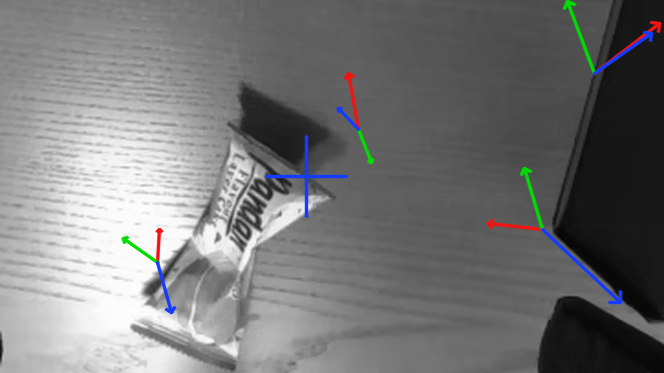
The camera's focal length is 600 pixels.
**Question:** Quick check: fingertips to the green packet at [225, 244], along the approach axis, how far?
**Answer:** Around 14.8 centimeters forward.

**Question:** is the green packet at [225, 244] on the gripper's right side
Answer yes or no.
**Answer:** No

